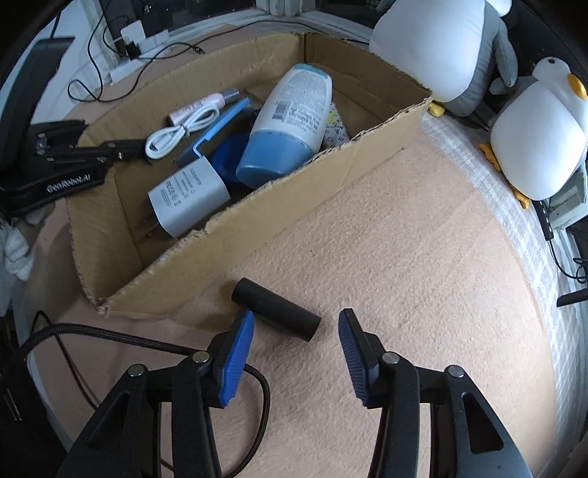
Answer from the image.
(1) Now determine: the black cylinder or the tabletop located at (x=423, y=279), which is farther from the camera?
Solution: The tabletop
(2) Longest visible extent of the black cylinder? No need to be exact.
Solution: Approx. 52 mm
